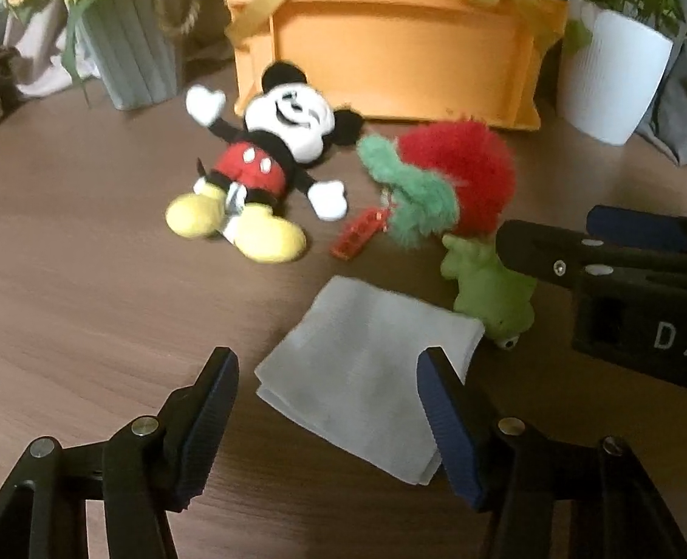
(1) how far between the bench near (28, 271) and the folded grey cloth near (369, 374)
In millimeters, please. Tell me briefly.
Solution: roughly 228 millimetres
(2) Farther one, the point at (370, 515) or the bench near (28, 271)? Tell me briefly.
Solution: I'd go with the bench near (28, 271).
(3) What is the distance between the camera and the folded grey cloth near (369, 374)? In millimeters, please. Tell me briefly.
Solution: Around 148 millimetres.
